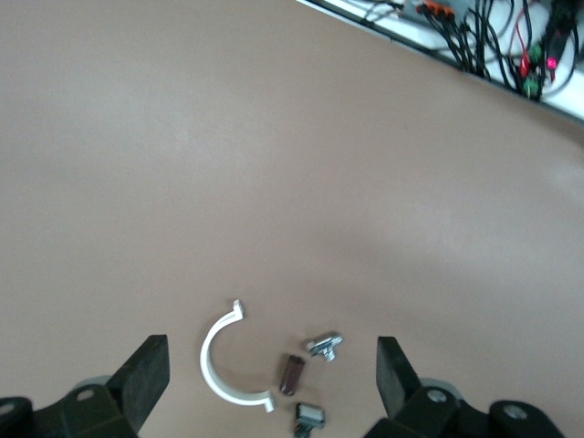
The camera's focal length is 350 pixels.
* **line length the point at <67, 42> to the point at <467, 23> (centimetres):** 61.4
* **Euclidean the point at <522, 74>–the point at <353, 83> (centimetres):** 26.0
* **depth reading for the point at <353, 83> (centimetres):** 56.6
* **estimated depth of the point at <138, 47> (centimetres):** 54.5
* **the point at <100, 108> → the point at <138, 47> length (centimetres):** 11.1
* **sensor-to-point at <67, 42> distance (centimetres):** 54.0
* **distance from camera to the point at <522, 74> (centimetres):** 54.3
